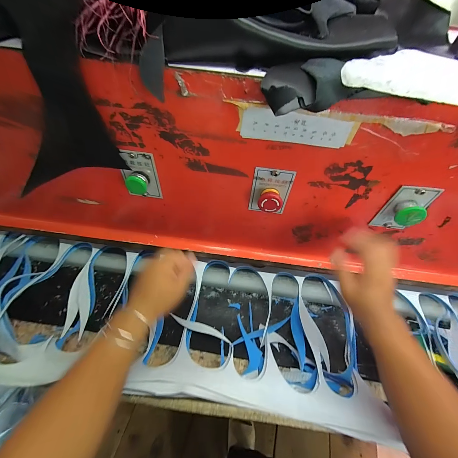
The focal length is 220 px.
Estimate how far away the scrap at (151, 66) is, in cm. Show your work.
Edge pixels: (161, 20), (161, 102)
Actual span ≈ 8.9 cm
Span in pixels = 102 − 20 = 82 px
Distance from the camera = focal length × actual span ÷ span in pixels = 220 × 8.9 ÷ 82 = 23.9 cm
